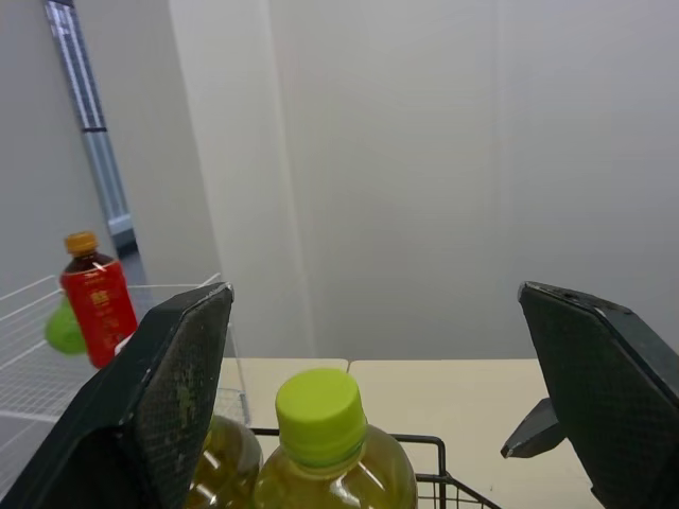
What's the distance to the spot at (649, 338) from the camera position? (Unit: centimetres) The estimated depth of the spot at (649, 338) from the camera is 6.9 cm.
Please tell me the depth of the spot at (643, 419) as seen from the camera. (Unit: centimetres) The camera sees the spot at (643, 419) at a depth of 6.2 cm.
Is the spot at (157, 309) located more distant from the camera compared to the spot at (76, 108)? no
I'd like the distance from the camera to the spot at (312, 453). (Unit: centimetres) Relative to the camera, the spot at (312, 453) sits at a depth of 14.4 cm.
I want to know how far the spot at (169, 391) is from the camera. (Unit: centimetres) Seen from the camera, the spot at (169, 391) lies at a depth of 6.6 cm.
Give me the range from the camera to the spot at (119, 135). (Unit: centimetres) Relative to the camera, the spot at (119, 135) sits at a depth of 79.8 cm.
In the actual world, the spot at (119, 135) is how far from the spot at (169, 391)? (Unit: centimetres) The vector from the spot at (119, 135) to the spot at (169, 391) has a length of 87.2 cm.
